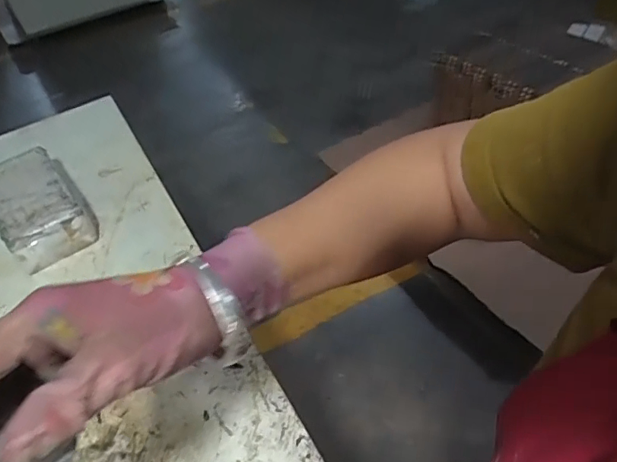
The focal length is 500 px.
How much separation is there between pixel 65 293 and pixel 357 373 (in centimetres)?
127.8

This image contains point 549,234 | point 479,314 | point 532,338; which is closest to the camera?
point 549,234

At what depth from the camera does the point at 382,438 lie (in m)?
1.336

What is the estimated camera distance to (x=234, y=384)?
52.6 centimetres

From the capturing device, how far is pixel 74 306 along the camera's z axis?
21.6 centimetres

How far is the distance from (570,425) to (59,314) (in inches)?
8.62

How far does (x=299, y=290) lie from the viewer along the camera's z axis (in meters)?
0.299

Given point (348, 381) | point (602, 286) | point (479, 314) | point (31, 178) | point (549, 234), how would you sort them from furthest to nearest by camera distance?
point (479, 314)
point (348, 381)
point (31, 178)
point (549, 234)
point (602, 286)

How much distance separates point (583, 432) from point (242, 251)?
0.171m

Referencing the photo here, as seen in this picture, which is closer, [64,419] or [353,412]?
[64,419]

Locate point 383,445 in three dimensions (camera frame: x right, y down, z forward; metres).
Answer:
(0.198, 0.572, 1.326)

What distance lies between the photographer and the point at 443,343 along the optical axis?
4.785ft

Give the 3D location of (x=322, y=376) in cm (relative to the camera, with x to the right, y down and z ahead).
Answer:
(3.8, 40.9, 139.8)

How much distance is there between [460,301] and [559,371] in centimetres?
141.3

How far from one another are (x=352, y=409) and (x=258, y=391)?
92.9 centimetres

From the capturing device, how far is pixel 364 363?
142.9 cm

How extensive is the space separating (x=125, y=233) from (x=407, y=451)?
990 mm

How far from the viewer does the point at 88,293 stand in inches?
8.77

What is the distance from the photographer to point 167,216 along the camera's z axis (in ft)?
2.365

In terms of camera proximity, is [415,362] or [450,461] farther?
[415,362]

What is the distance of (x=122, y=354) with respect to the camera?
0.205 meters

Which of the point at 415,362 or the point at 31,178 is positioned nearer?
the point at 31,178

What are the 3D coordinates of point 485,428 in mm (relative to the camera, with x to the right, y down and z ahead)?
(469, 523, 1323)
